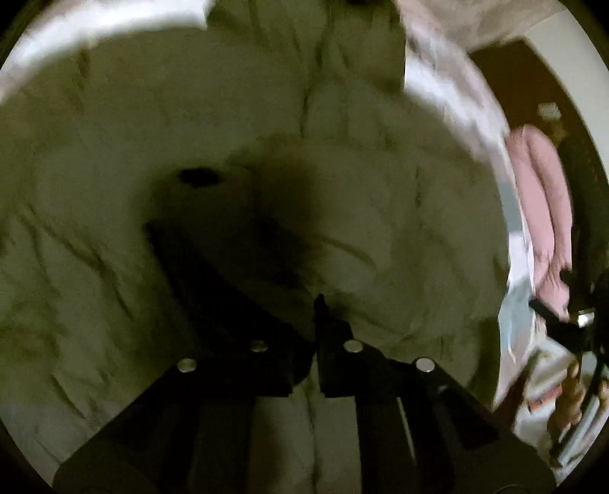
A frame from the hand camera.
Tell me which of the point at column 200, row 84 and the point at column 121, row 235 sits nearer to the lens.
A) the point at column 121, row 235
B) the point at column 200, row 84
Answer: A)
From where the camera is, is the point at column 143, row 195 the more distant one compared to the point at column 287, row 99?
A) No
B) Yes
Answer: A)
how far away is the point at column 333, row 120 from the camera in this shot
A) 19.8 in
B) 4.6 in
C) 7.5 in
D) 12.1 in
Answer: C)
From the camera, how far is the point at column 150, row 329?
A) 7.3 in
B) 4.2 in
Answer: B)
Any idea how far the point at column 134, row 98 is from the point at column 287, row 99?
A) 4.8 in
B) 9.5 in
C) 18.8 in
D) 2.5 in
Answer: A)
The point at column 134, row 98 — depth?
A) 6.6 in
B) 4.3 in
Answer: B)
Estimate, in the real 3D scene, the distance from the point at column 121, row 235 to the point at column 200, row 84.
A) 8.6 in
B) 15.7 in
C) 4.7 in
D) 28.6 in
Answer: C)
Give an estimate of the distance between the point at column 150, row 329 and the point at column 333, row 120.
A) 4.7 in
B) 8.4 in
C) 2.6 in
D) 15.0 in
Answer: B)
